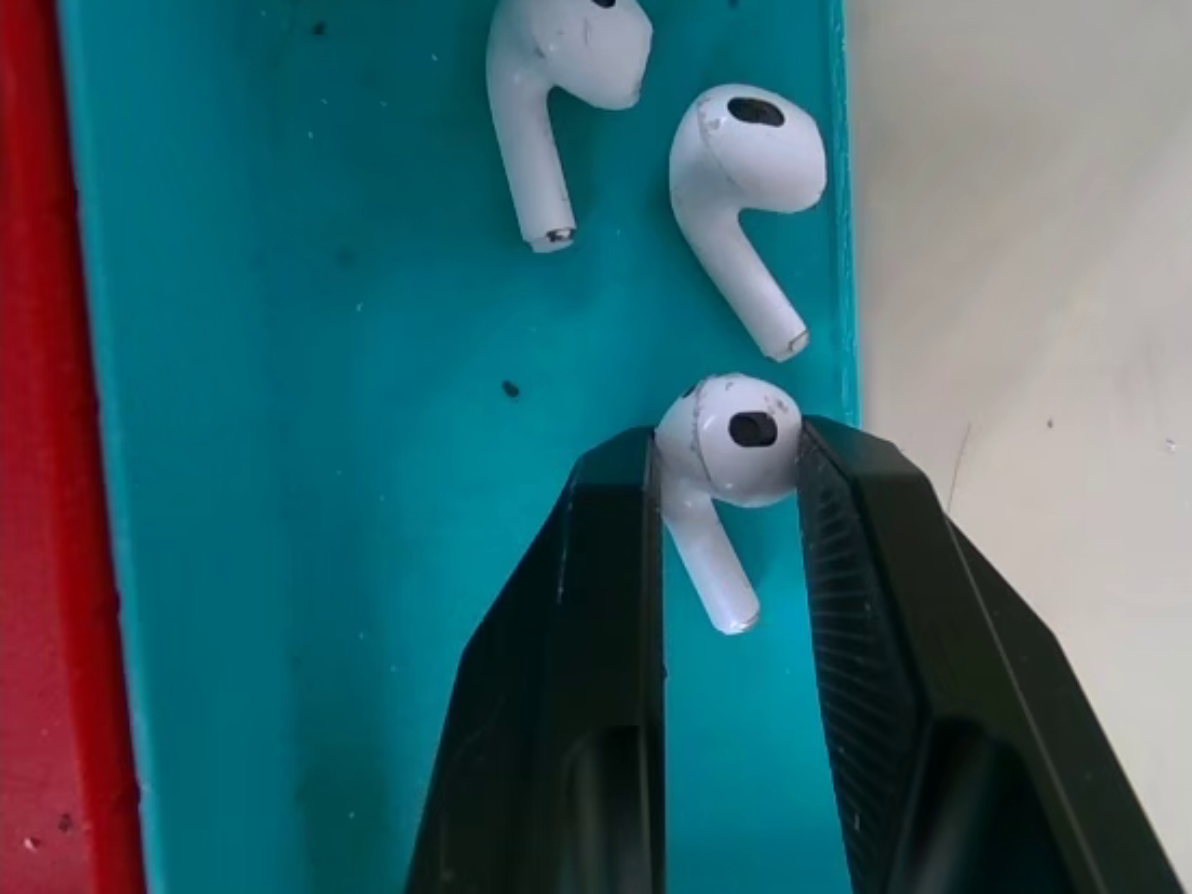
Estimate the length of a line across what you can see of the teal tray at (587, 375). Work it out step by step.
True span ≈ 9.7 cm
Edges: (97, 381), (853, 372)
Span in pixels = √((853 − 97)² + (381 − 372)²) = 756 px
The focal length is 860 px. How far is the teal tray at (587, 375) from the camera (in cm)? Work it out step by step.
Distance = focal length × true span ÷ span in pixels = 860 × 9.7 ÷ 756 = 11.0 cm
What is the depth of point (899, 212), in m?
0.126
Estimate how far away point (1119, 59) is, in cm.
13.1
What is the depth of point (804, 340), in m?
0.126
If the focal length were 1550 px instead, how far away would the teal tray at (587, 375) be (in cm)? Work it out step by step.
Distance = focal length × true span ÷ span in pixels = 1550 × 9.7 ÷ 756 = 19.9 cm
